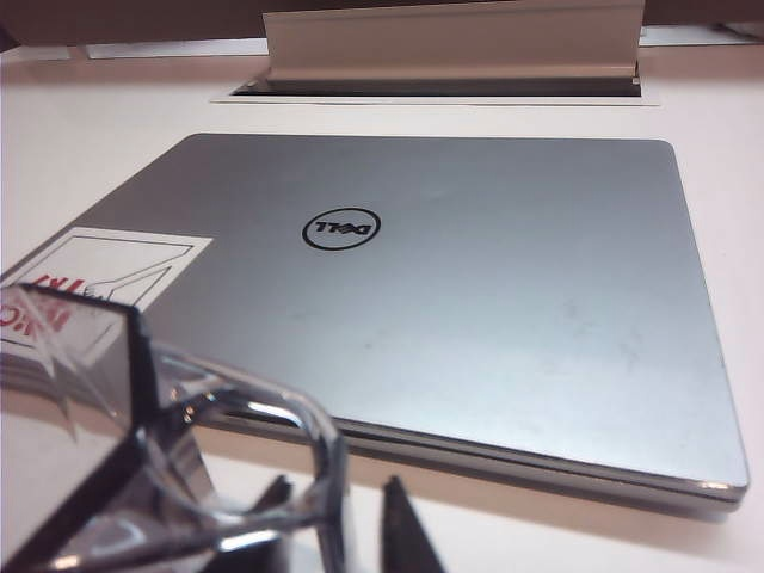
Input: How far does the silver-grey laptop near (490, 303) sit to either side of the jaws? Measure in mm.
Output: right: 47 mm
Input: Is the silver-grey laptop still farther away than 200 mm along the line the tool tip is pointing?
Output: no
